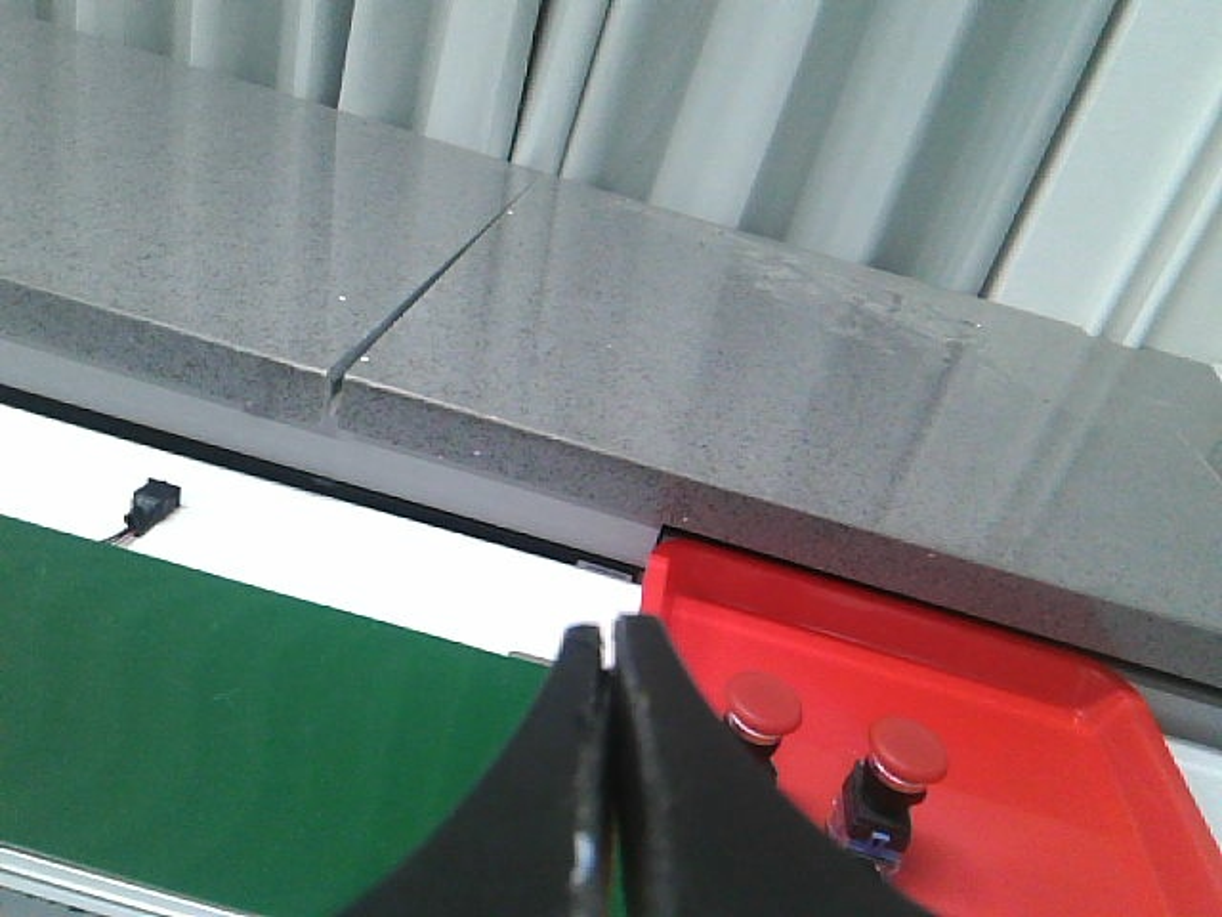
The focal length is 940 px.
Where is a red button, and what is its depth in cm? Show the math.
Location: (766, 705)
Edges: (729, 681), (797, 726)
Apparent size = √((797 - 729)² + (726 - 681)²) = 82 px
True size ≈ 3.8 cm
Depth = focal length × true size / apparent size = 940 × 3.8 / 82 = 43.6 cm
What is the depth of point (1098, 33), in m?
1.03
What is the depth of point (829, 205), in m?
1.15
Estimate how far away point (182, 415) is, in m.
0.62
